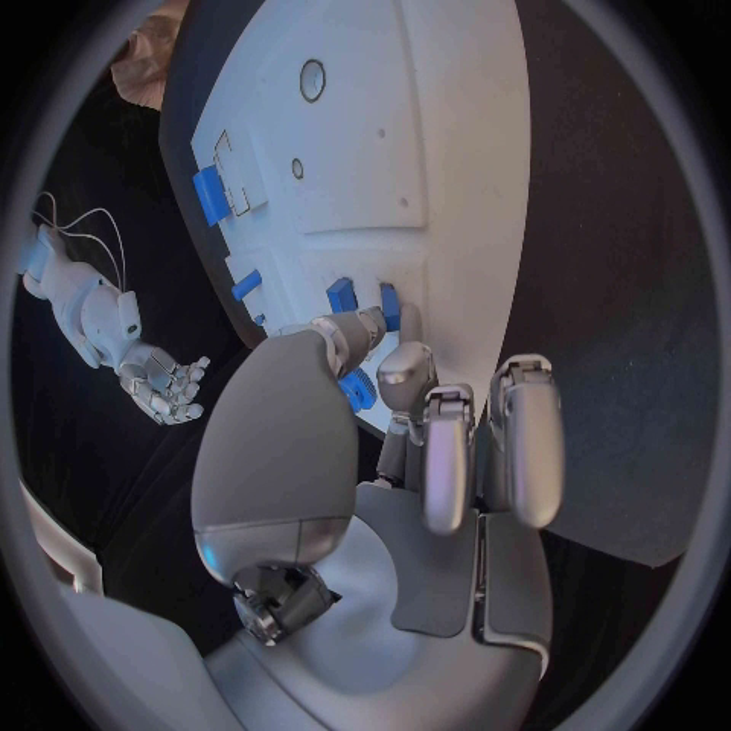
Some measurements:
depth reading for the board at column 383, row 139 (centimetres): 8.3
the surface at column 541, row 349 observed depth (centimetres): 10.4
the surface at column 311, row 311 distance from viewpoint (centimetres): 22.7
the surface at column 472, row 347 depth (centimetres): 13.4
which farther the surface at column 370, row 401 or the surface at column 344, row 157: surface at column 370, row 401
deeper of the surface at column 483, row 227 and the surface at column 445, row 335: surface at column 445, row 335
